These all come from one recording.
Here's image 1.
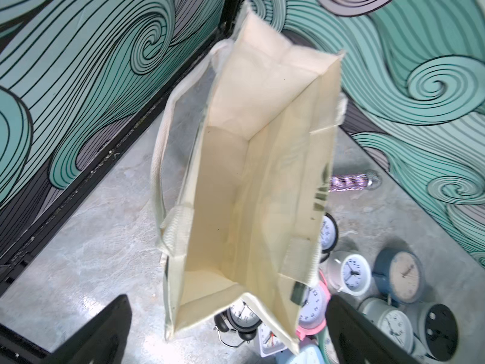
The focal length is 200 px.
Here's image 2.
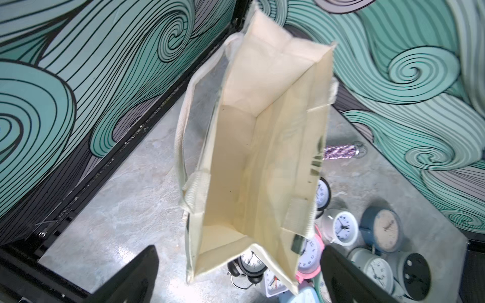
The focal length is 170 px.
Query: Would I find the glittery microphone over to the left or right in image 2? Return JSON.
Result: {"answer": "right"}
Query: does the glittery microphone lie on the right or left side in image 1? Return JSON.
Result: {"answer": "right"}
